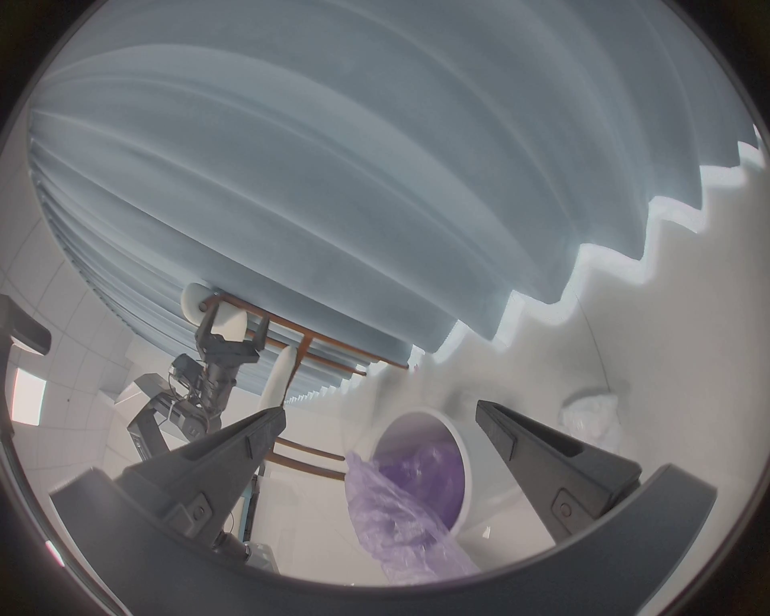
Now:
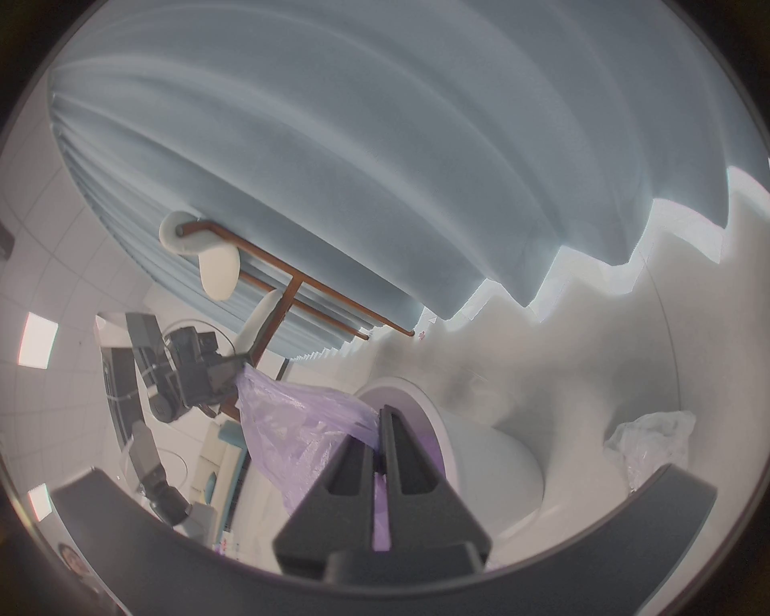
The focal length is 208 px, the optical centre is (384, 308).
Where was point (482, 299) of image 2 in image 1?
[459, 336]
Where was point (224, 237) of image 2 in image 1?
[239, 306]
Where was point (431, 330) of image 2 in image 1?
[423, 363]
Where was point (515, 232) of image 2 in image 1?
[477, 292]
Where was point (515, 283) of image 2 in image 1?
[480, 326]
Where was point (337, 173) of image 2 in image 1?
[343, 259]
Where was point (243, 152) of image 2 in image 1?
[262, 243]
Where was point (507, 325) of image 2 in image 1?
[480, 353]
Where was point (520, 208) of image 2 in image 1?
[479, 275]
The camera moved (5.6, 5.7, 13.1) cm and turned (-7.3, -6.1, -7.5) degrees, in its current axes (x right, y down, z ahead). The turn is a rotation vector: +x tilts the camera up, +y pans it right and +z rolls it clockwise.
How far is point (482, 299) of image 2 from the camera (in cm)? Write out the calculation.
In image 1: (459, 336)
Lens distortion: small
With the camera's turn undone = (459, 336) rotated by (7.3, 6.1, 7.5) degrees = (481, 321)
Parallax in y = 321 - 299 = 22 px
Pixels from centre = 321 - 308 = 13 px
Depth = (focal length * move down - pixels from centre * move ahead) / parallax = (208 * 5.7 - 13 * 13.1) / 22 = (1185.6 - 170.3) / 22 = 1015.3 / 22 = 46.1 cm
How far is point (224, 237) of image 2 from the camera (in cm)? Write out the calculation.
In image 1: (239, 306)
Lens distortion: too large to triangulate
Depth by eye: about 44.7 cm
